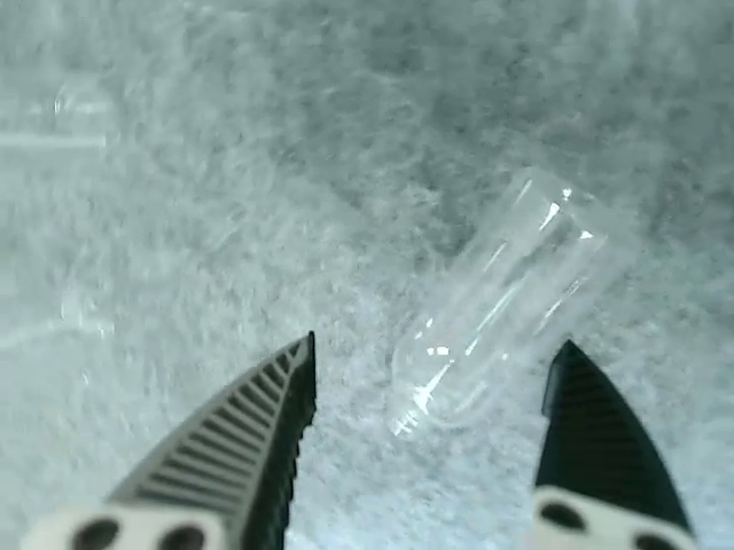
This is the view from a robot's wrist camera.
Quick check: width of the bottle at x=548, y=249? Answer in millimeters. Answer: 46 mm.
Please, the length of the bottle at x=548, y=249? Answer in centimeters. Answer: 11.6 cm.
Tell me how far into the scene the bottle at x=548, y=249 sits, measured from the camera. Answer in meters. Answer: 0.173 m.
